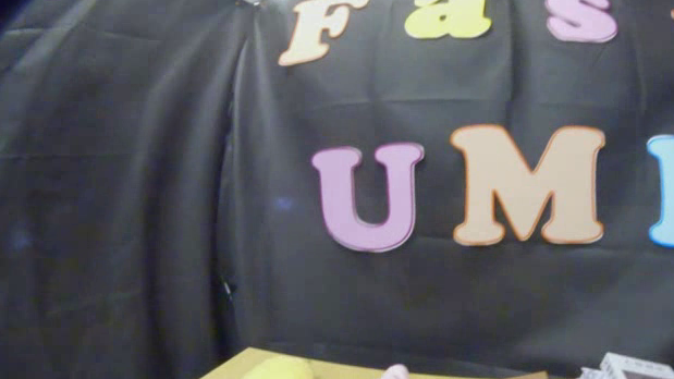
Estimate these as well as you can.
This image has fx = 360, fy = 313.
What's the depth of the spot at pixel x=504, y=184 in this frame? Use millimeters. 770 millimeters
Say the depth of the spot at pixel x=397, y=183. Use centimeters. 91.1 centimeters
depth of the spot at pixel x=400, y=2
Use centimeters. 96.3 centimeters
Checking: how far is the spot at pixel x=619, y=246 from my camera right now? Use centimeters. 61.8 centimeters
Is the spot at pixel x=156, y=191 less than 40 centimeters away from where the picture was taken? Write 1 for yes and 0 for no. 0
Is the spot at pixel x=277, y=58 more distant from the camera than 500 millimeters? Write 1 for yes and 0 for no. 1
